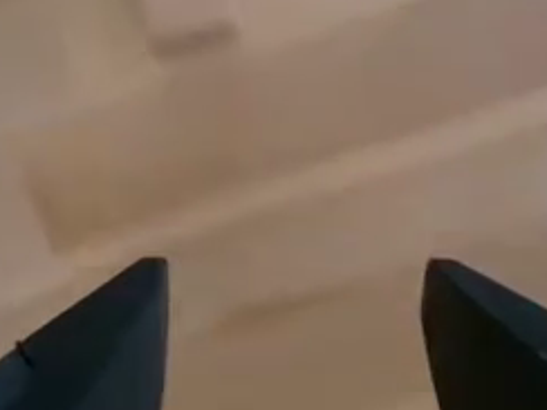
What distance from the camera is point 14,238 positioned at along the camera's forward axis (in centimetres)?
26.7

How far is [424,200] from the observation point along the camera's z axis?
28.3 cm

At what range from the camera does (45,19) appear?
0.267m

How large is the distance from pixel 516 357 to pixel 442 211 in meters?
0.209

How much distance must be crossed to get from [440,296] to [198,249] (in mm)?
183

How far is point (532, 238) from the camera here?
288mm

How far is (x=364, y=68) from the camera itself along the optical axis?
0.919ft

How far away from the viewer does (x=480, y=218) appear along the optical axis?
28.6cm

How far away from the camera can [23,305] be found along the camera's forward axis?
26.8 centimetres

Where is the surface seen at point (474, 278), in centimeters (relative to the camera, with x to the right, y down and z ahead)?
(2.7, 1.0, 10.1)

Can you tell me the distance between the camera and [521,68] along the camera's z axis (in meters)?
0.286

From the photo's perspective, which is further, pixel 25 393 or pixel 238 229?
pixel 238 229

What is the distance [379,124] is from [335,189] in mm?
30

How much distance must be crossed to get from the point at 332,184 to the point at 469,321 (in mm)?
191

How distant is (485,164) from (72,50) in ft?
0.538

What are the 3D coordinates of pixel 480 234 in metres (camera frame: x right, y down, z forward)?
(0.079, 0.011, 0.286)

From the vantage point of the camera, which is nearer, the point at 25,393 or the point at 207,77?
the point at 25,393

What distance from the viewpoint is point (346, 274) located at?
28.1 centimetres

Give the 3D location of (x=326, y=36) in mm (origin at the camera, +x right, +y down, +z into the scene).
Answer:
(20, -65, 278)

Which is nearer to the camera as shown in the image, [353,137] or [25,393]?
[25,393]

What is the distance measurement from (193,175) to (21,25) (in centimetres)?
8.7
